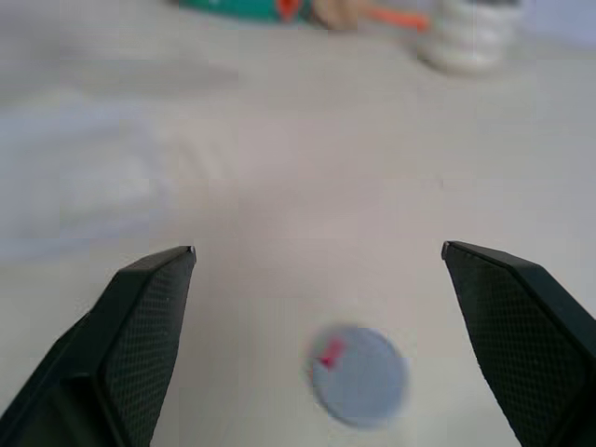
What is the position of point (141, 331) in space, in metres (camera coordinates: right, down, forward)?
(-0.027, 0.020, 0.067)

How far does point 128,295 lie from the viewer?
68 mm

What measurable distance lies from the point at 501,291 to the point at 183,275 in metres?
0.073

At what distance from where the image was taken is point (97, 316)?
0.064 meters

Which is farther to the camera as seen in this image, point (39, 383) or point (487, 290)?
point (487, 290)

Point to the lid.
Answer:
(358, 375)

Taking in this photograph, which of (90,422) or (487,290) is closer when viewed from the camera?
(90,422)

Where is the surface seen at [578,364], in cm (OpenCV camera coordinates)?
(4.5, 2.2, 5.7)

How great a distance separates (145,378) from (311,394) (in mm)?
115

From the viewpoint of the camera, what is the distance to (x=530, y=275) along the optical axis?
0.237 ft

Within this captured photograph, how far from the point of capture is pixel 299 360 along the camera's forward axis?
175mm

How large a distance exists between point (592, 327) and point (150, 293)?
79mm

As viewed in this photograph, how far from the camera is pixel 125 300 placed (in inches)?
2.65

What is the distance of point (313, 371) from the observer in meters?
0.173

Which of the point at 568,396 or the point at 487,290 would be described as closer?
the point at 568,396

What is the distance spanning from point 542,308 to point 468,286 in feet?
0.079

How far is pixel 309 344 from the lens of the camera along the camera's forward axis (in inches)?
7.10

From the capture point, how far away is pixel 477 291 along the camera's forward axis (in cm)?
8.5
